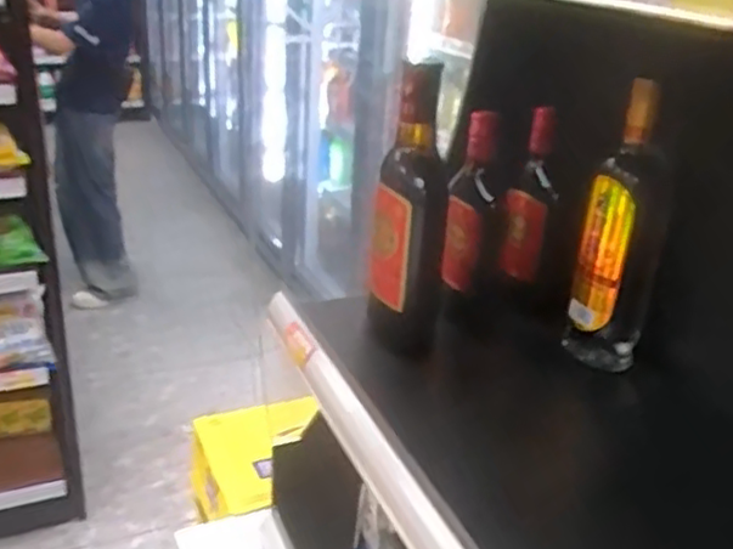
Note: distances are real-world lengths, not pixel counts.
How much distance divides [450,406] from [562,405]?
4.03 inches

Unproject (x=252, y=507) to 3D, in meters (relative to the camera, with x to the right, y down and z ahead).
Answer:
(-0.135, 0.275, 0.931)

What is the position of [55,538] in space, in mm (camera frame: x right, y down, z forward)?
(-714, 606, 1804)

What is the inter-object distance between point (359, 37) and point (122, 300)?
1.217 metres

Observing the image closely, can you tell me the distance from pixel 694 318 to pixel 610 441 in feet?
0.436

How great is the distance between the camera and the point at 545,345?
0.737 m

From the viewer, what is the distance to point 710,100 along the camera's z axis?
620mm

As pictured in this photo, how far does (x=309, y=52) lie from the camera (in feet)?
8.784

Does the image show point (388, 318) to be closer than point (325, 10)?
Yes

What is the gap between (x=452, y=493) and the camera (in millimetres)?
729

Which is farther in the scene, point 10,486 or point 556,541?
point 10,486

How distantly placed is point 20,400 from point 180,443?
0.479 metres

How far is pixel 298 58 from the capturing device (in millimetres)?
2708

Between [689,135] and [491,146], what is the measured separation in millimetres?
176

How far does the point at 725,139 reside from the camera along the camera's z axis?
630 mm

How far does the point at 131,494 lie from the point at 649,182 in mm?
1622

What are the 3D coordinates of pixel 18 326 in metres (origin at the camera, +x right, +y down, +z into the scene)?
(-0.750, 0.111, 1.696)

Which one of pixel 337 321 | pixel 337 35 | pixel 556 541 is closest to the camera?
pixel 556 541

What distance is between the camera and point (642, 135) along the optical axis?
64.2cm

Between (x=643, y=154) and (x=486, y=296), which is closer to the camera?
(x=643, y=154)

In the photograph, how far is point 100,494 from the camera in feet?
6.219

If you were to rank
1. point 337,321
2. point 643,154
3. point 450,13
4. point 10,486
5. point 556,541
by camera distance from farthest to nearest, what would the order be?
point 450,13, point 10,486, point 337,321, point 556,541, point 643,154

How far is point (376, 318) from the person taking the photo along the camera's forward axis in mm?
736
